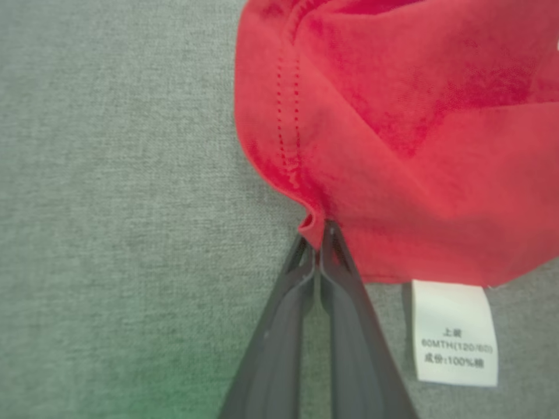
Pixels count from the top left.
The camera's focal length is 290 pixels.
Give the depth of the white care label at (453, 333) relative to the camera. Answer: Close to 8.8 centimetres.
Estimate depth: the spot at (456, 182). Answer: The depth is 10.2 centimetres.
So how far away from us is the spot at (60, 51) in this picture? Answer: Close to 13.7 centimetres.
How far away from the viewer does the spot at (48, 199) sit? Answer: 10.4 centimetres from the camera.
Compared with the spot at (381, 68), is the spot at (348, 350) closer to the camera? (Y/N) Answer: Y
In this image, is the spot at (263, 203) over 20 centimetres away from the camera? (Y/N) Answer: N
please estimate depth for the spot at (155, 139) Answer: That's 11.6 centimetres.
